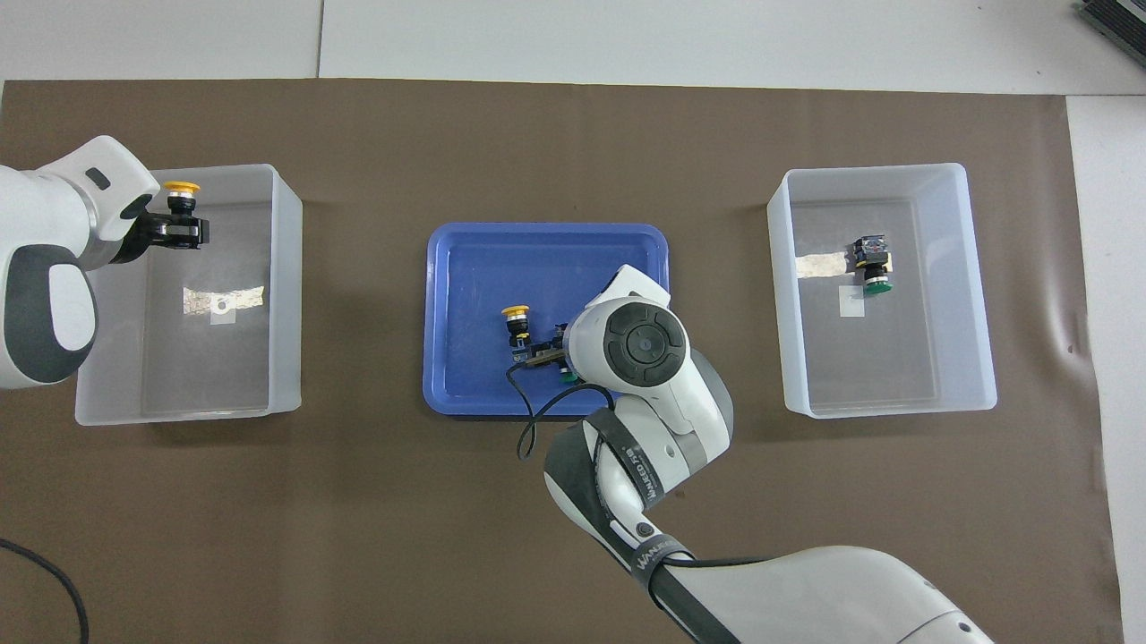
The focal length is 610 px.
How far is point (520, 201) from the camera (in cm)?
89.9
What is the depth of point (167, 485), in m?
0.833
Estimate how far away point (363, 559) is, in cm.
83.0
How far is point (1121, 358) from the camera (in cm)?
88.6
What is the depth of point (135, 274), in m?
0.869
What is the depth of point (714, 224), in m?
0.900
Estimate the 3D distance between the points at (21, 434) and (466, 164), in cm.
72.2
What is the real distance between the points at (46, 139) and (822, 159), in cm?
116.9
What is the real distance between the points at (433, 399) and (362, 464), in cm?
13.7
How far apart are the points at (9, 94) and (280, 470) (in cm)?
72.0
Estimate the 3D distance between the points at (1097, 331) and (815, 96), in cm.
53.0
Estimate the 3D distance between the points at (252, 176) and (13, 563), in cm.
59.9
